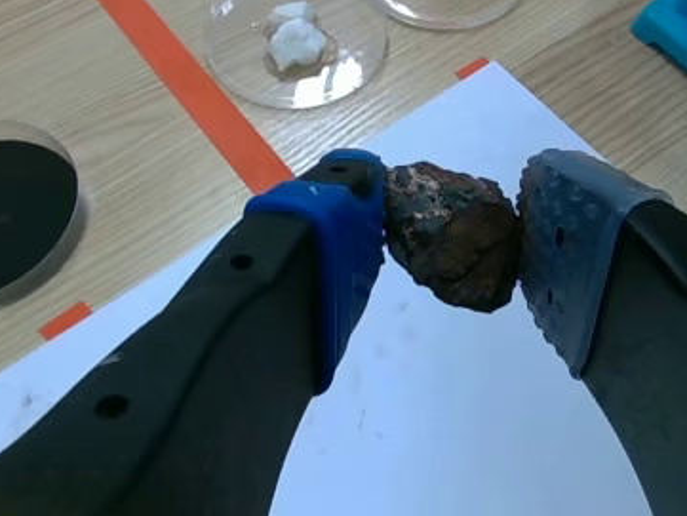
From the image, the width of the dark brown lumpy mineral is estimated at 2.5 centimetres.
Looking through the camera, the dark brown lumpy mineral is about 13.6 centimetres away.
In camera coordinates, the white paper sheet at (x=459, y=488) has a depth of 26.5 centimetres.
